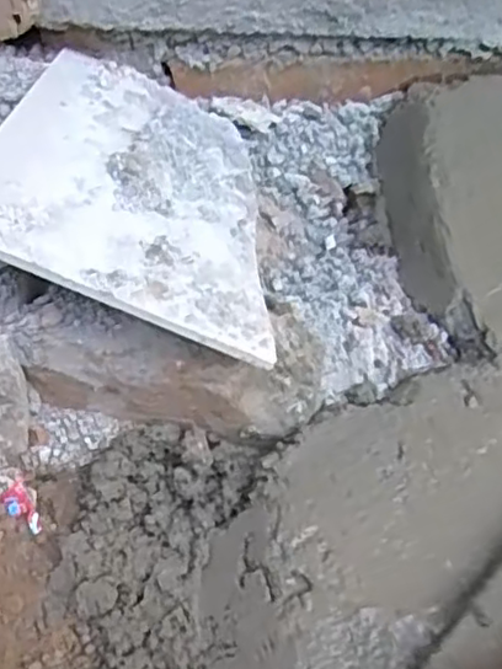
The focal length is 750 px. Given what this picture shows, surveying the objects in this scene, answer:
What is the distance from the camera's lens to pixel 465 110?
72.9cm

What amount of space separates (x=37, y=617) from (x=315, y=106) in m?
0.54

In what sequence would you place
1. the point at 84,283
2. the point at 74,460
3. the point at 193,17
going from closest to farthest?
the point at 84,283
the point at 74,460
the point at 193,17

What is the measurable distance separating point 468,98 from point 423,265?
19.4cm

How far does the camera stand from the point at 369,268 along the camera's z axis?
68.4 centimetres

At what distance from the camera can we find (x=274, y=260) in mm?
679

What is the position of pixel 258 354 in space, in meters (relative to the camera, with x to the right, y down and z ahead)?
(0.003, 0.012, 0.487)

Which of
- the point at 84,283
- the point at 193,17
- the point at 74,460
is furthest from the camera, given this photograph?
the point at 193,17

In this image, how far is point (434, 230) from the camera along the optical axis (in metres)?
0.66

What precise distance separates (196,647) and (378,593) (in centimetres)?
11.9

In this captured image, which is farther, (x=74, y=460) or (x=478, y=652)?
(x=74, y=460)

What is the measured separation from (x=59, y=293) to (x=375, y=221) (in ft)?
1.03

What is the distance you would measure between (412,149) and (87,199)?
33.0 centimetres

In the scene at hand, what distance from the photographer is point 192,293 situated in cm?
49.9

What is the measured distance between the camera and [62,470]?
56.0 centimetres

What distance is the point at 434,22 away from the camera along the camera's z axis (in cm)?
69.6

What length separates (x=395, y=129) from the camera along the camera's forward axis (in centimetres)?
74.6

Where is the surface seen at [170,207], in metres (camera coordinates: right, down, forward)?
(-0.062, -0.097, 0.563)

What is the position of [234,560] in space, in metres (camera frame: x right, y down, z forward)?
(-0.014, 0.147, 0.510)

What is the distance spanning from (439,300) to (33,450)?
0.34m

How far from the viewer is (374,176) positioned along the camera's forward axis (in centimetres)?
73.7
